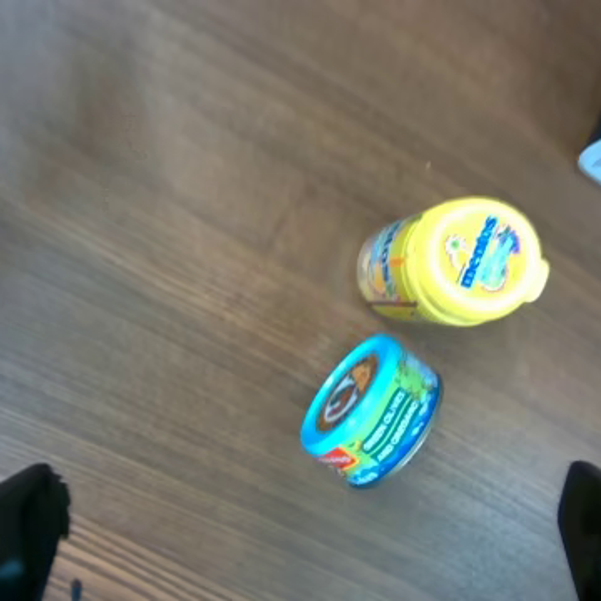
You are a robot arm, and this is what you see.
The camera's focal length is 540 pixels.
Prompt: Is a gripper opening of 0.098 metres wide enough to fit around the yellow container near (451, 266)? (yes/no)
Response: yes

Prompt: To reach the yellow container near (451, 266) in this image, which way should the metal can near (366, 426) go vertically?
Response: up

